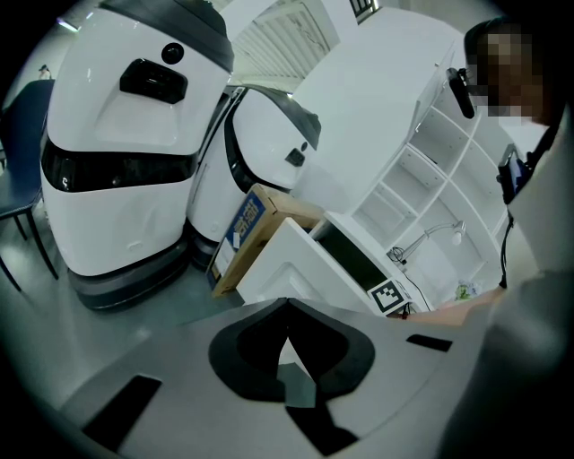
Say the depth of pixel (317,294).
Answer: 7.5in
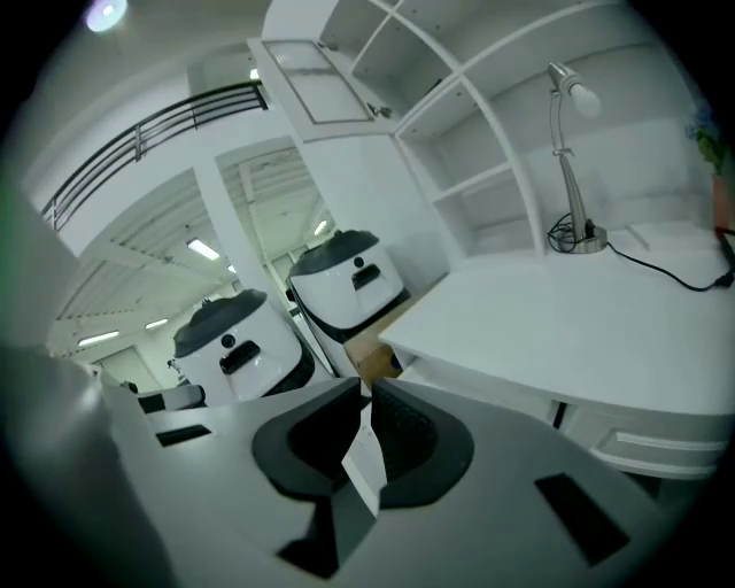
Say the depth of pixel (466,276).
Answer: 18.9in
